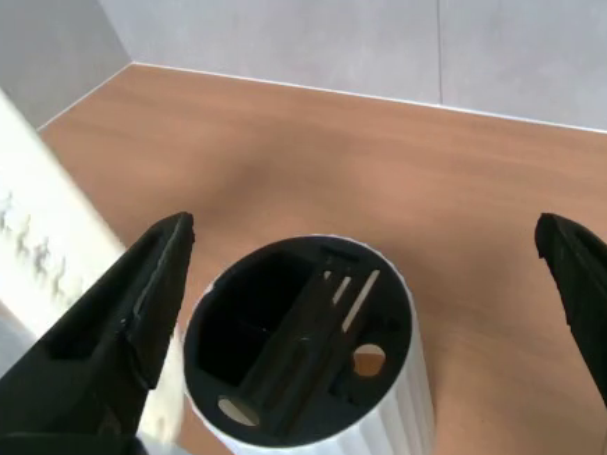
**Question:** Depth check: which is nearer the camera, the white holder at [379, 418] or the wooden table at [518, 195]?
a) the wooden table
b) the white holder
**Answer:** b

